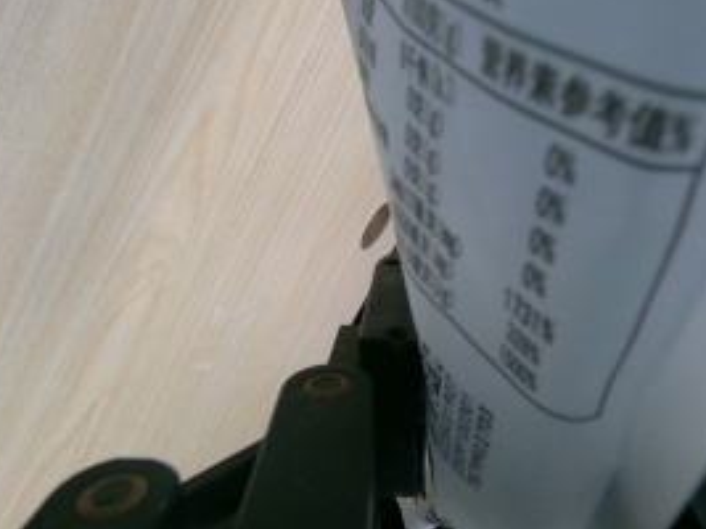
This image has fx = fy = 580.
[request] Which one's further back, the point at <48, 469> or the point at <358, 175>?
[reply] The point at <358, 175>, by depth.
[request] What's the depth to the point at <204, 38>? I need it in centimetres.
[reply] Roughly 22.5 cm.
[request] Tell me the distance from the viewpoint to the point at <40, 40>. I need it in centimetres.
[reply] That's 17.7 cm.
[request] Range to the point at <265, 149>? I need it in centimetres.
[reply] 29.9 cm.
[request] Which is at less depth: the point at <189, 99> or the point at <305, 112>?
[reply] The point at <189, 99>, I think.
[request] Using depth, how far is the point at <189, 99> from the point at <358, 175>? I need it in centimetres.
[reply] I get 19.0 cm.
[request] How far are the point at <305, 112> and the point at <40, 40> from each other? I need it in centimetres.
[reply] It's about 15.0 cm.
